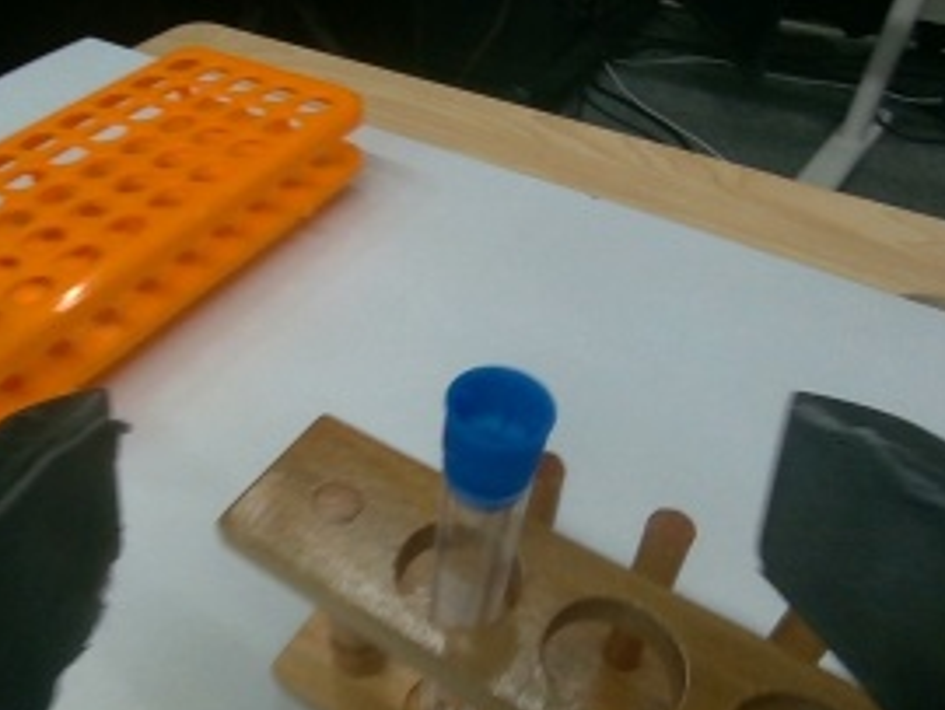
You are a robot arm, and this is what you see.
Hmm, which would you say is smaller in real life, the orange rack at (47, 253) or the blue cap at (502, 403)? the blue cap
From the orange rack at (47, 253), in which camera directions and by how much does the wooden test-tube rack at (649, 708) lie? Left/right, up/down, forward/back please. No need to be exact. right: 164 mm; down: 102 mm; back: 163 mm
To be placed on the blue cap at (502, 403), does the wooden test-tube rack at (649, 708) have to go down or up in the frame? up
